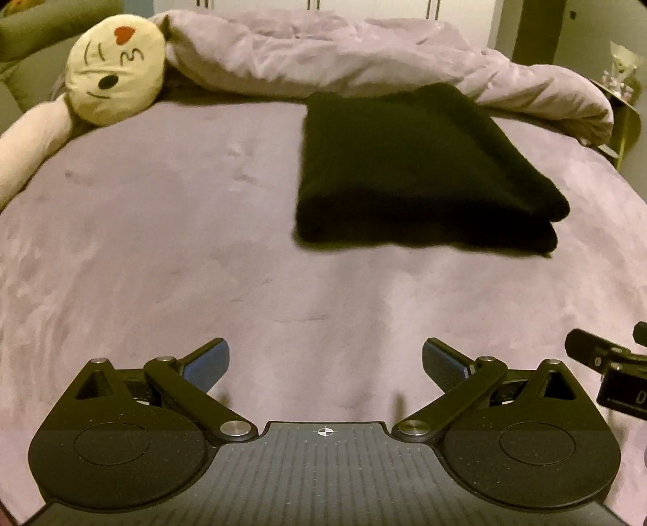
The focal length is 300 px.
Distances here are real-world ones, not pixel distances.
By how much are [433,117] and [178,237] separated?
12.95 inches

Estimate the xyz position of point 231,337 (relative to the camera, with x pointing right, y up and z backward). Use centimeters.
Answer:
(-6.1, -4.8, -18.8)

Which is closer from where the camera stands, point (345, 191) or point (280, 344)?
point (280, 344)

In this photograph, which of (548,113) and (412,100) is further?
(548,113)

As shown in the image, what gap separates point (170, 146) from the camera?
15.44 inches

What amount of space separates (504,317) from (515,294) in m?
0.03

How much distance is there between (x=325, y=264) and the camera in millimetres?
237

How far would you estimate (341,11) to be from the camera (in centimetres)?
148.9

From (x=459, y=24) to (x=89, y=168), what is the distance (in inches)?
88.12

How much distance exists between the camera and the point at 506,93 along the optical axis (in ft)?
1.65

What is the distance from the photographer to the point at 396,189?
0.751 feet

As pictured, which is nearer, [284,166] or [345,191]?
[345,191]

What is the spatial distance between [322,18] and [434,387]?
3.882ft

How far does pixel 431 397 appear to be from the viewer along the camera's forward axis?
16.4 centimetres

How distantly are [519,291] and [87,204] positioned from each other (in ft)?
1.55

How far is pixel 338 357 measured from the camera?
0.18 meters

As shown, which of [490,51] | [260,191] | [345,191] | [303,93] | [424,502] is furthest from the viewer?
[490,51]

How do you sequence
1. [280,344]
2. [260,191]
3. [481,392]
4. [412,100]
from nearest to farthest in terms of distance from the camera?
[481,392] < [280,344] < [260,191] < [412,100]

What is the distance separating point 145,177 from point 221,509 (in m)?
0.39

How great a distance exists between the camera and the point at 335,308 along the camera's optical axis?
0.21m

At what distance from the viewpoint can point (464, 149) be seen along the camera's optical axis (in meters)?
0.28

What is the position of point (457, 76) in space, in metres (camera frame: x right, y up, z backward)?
(0.277, 0.393, -0.495)

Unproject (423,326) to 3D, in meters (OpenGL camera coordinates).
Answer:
(0.069, -0.043, -0.201)
